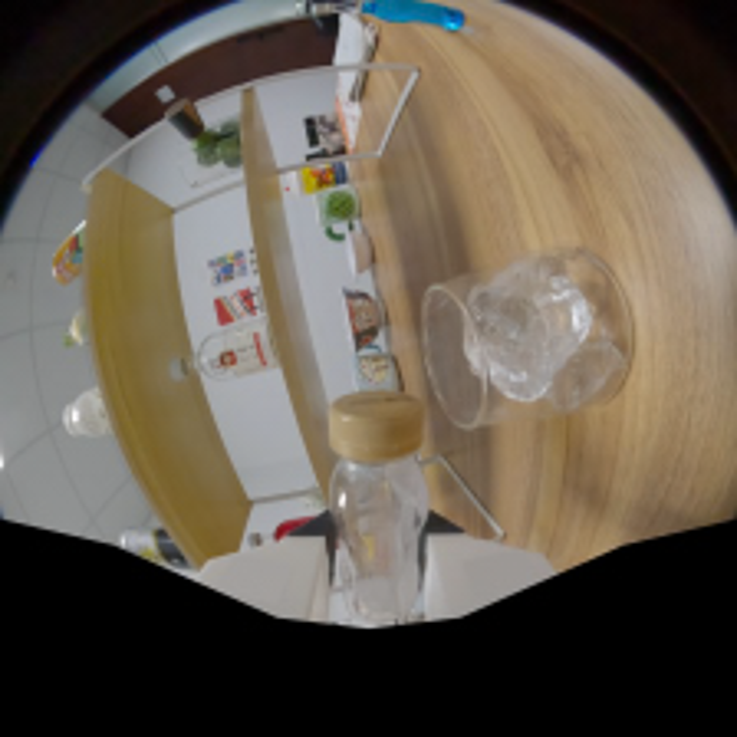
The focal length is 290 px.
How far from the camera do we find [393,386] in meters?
0.609

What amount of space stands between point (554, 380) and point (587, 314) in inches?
1.20

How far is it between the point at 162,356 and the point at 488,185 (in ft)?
1.167

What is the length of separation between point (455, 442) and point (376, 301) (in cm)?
36.3

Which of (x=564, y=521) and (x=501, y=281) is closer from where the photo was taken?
(x=501, y=281)

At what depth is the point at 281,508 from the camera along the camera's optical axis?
155.1 cm

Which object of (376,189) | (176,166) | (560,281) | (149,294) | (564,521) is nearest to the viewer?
(560,281)

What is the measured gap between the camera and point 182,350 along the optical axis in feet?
1.046

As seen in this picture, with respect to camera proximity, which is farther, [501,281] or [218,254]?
[218,254]

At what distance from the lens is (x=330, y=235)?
61.3 centimetres

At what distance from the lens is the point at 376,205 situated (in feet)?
1.448

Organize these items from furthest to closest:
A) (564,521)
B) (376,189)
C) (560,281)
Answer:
(376,189) > (564,521) > (560,281)

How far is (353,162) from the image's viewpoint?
0.506 metres

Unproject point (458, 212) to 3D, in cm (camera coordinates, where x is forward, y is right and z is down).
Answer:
(20.4, 7.5, -13.2)

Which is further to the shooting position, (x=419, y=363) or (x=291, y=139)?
(x=291, y=139)

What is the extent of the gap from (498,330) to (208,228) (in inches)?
91.18

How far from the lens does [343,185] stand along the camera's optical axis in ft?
1.849

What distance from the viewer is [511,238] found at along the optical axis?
15.4cm

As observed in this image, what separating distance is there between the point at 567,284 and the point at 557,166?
0.069 m

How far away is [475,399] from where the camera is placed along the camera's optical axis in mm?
128

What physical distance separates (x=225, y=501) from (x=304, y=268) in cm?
183.0

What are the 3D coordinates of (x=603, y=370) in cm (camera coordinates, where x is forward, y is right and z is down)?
(9.1, 10.0, 0.0)

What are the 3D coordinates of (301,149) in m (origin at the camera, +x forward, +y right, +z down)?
(1.686, -0.525, -1.717)
